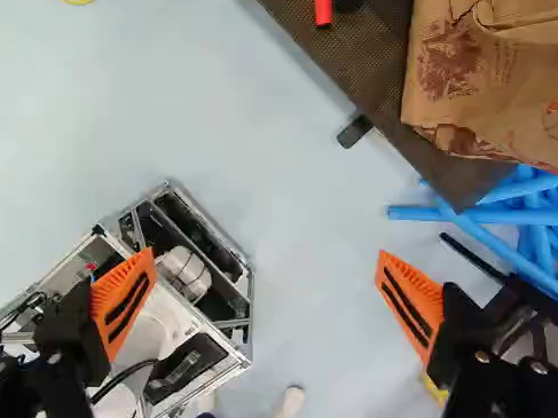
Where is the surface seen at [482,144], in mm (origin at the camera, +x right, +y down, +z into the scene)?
(267, -85, 367)

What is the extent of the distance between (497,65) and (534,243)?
1.203 m

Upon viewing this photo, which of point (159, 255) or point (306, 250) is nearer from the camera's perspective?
point (159, 255)

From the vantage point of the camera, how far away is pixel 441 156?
0.530 m

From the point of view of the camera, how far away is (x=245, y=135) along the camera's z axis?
1103 millimetres

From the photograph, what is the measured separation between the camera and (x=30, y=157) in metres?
1.070

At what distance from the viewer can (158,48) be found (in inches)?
38.44

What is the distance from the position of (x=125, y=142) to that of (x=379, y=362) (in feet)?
5.499

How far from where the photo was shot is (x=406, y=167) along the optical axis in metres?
1.198

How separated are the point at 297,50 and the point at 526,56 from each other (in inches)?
33.12

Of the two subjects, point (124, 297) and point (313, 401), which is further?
point (313, 401)

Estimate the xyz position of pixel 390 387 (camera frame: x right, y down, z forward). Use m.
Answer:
(0.628, 1.016, 1.612)

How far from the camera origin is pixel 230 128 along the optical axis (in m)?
1.090

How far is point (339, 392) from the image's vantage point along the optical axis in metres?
1.591

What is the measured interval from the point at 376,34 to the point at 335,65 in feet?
0.267

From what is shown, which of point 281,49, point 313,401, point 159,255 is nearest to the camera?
point 159,255

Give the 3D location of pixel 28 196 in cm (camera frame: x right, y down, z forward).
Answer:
(-108.4, -5.4, 112.1)

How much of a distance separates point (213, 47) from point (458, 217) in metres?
1.140

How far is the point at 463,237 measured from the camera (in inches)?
52.20

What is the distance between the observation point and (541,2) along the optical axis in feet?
0.914

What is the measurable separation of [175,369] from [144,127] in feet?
2.847

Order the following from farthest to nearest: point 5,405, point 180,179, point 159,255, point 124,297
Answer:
point 180,179 > point 159,255 > point 124,297 > point 5,405
